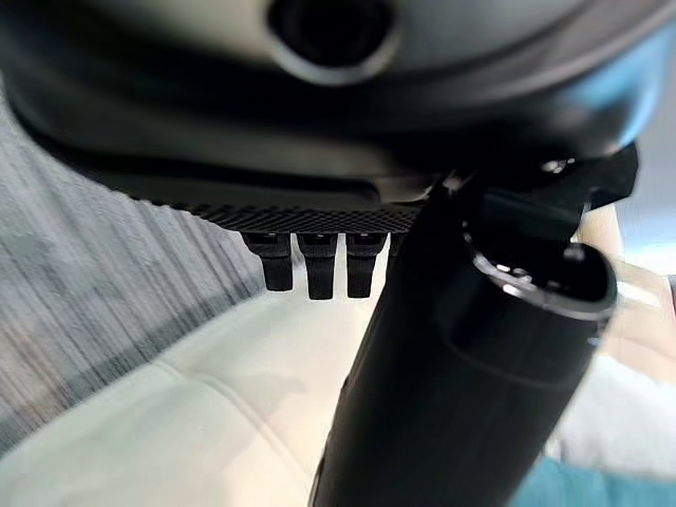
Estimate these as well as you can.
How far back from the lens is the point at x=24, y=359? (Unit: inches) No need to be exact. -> around 18 in
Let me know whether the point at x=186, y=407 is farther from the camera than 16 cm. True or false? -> true
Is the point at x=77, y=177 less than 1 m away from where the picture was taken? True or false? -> true
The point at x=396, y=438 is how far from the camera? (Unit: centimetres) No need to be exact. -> around 7 cm
